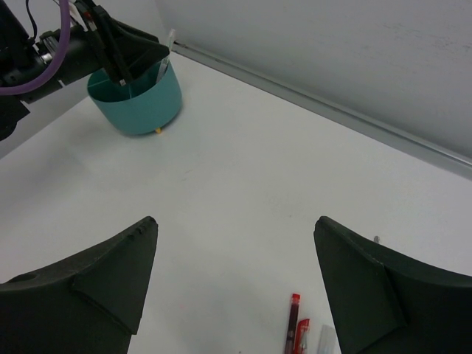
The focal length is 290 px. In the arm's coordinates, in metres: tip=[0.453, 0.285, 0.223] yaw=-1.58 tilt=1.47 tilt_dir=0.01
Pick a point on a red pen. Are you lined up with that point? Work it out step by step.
Red pen: at (294, 325)
Where the gripper would land if lowered vertically: (270, 315)
Gap right in the picture ≈ 0.027 m
Gap up in the picture ≈ -0.013 m
Picture right, in the arm's axes = (cos(yaw), sin(yaw)) = (cos(-1.58), sin(-1.58)) = (-0.009, -1.000)
Picture up, in the arm's axes = (-sin(yaw), cos(yaw)) = (1.000, -0.009)
Move = gap right × picture right + gap up × picture up = 0.027 × (-0.009, -1.000) + (-0.013) × (1.000, -0.009) = (-0.013, -0.027) m
New position = tip + move = (0.453, 0.285) + (-0.013, -0.027) = (0.440, 0.258) m
Length of the move = √((-0.013)² + (-0.027)²) = 0.030 m
Lined up (within 0.02 m)? 0.030 ≥ 0.02, so no
